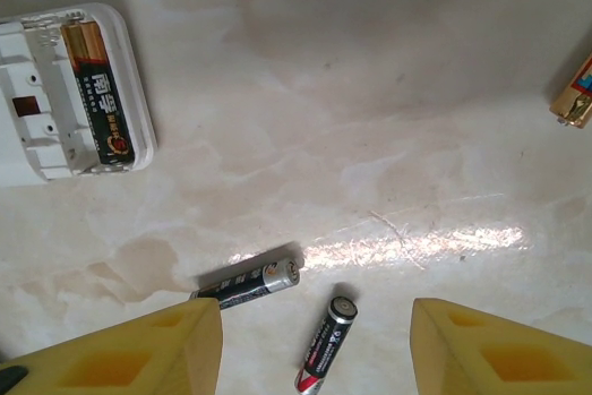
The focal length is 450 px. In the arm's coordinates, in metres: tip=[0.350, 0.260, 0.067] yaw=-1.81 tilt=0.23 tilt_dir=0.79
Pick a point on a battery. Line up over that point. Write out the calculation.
Battery: pixel (342, 311)
Going straight down, the gripper lands at: (349, 203)
Error right in the picture: about -0.001 m
Error up in the picture: about -0.038 m
Picture right, in the arm's axes = (cos(yaw), sin(yaw)) = (cos(-1.81), sin(-1.81)) = (-0.237, -0.972)
Picture up, in the arm's axes = (-sin(yaw), cos(yaw)) = (0.972, -0.237)
Move = error right * picture right + error up * picture up = -0.001 * (-0.237, -0.972) + (-0.038) * (0.972, -0.237) = (-0.037, 0.010) m
Goal = tip + move = (0.350, 0.260) + (-0.037, 0.010) = (0.313, 0.270) m
Length of the move = sqrt((-0.037)^2 + 0.010^2) = 0.038 m
Lined up before moving (within 0.02 m)? 0.038 >= 0.02, so no
